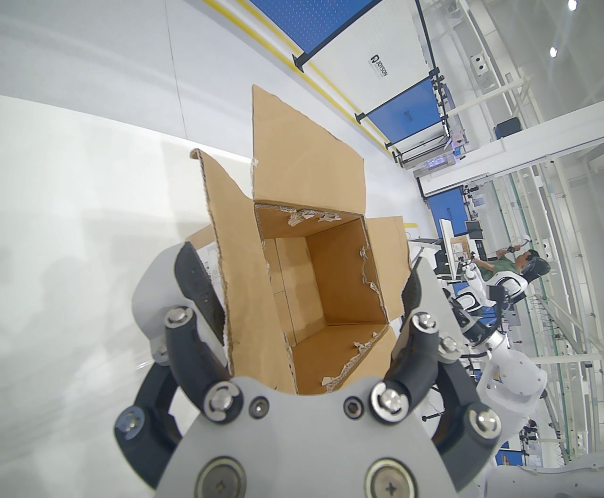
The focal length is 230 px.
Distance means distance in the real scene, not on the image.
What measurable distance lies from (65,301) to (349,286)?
44.6cm

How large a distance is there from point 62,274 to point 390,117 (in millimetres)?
3748

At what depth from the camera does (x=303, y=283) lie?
1.687ft

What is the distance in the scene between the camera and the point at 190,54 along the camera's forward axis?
1.155 meters

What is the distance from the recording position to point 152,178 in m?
0.325

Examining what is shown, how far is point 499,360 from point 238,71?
6.260 feet

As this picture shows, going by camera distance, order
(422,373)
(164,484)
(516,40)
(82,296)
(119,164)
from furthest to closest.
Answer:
1. (516,40)
2. (119,164)
3. (82,296)
4. (422,373)
5. (164,484)

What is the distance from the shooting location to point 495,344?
0.475 meters

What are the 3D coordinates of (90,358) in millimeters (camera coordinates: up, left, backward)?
(-119, 235, -230)

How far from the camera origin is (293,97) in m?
1.902

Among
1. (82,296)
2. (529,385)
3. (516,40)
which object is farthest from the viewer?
(516,40)

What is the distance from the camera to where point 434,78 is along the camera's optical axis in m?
2.527

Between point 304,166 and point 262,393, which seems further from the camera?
point 304,166

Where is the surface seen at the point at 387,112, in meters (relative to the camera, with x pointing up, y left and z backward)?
(1.863, -1.109, -3.025)

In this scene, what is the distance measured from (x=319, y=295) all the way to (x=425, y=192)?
5601mm

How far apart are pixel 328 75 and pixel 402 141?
2180mm

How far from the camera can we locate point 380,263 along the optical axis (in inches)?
18.72

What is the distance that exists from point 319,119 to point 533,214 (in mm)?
5501

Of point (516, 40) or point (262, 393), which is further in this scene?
point (516, 40)

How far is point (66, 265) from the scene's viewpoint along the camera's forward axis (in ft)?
0.765

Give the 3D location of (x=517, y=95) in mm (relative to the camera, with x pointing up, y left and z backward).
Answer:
(3228, -4446, -4295)

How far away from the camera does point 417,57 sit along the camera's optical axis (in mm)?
2214

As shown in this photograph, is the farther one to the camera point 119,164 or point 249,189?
point 249,189
